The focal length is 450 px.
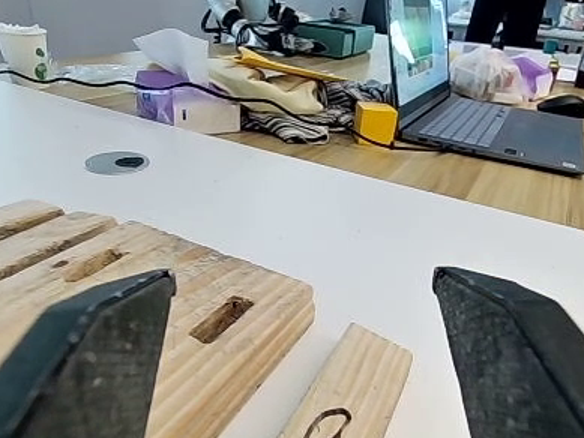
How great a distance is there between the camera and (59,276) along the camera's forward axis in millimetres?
240

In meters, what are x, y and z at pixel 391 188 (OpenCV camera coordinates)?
(0.100, -0.030, 0.461)

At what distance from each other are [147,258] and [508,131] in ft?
2.086

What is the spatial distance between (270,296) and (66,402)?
0.179 m

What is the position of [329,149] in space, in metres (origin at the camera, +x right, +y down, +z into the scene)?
(0.050, -0.092, 0.617)

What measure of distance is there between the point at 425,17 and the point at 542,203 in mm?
434

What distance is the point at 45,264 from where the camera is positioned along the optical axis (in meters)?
0.250

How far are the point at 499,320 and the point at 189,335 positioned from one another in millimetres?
161

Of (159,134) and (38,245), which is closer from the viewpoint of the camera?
(38,245)

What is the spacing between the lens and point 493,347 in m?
0.073

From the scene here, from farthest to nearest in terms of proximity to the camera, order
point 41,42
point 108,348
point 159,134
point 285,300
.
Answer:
point 41,42 → point 159,134 → point 285,300 → point 108,348

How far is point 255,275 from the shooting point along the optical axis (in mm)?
255

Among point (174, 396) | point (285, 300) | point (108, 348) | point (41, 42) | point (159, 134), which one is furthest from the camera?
point (41, 42)

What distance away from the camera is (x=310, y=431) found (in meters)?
0.169

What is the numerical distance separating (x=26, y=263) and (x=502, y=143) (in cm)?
60.9

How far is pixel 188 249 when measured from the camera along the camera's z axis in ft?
0.899

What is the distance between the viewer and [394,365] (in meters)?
0.207

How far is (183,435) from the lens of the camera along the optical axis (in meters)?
0.165

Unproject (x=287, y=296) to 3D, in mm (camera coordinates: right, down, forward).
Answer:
(-2, 41, 240)

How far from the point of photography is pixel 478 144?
632mm

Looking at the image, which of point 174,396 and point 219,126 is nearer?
point 174,396

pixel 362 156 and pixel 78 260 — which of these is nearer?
pixel 78 260

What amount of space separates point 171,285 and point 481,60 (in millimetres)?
1000
